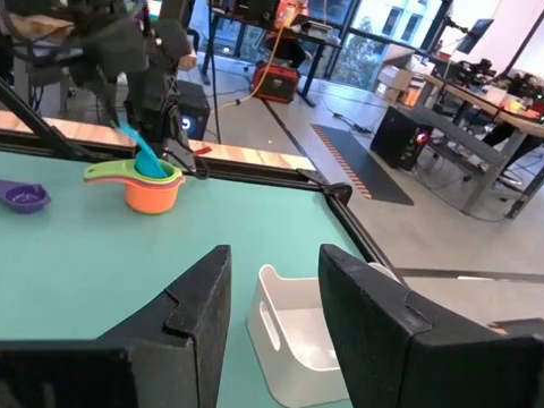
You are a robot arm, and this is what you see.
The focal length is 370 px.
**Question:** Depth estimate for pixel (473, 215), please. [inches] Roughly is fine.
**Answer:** 123 inches

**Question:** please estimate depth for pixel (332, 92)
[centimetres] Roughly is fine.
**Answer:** 511 centimetres

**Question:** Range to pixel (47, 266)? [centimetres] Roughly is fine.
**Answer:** 43 centimetres

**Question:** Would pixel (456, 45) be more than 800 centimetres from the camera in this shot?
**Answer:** nope

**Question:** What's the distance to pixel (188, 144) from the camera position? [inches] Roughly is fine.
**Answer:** 31 inches

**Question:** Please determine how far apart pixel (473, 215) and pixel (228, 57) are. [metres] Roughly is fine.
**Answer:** 3.15 metres

